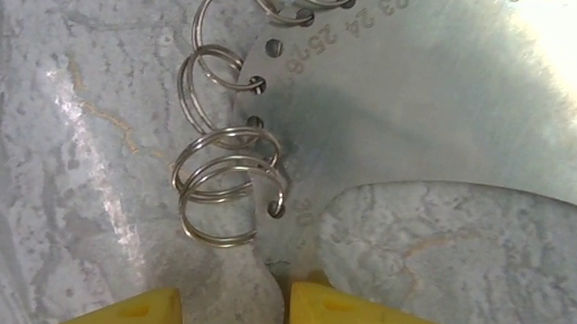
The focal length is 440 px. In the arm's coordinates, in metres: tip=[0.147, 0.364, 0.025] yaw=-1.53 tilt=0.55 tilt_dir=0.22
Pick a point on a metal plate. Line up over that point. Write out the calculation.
Metal plate: pixel (452, 76)
Where the gripper would land: (240, 296)
Offset right in the image ≈ 0.048 m
Offset up in the image ≈ 0.048 m
Image right, in the arm's axes = (cos(yaw), sin(yaw)) = (cos(-1.53), sin(-1.53)) = (0.041, -0.999)
Image up, in the arm's axes = (-sin(yaw), cos(yaw)) = (0.999, 0.041)
Move = offset right · image right + offset up · image up = 0.048 · (0.041, -0.999) + 0.048 · (0.999, 0.041) = (0.050, -0.046) m
Target = tip + move = (0.147, 0.364) + (0.050, -0.046) = (0.197, 0.318) m
Distance to move = √(0.050² + (-0.046)²) = 0.068 m
Lined up before the move (within 0.02 m)? 0.068 ≥ 0.02, so no
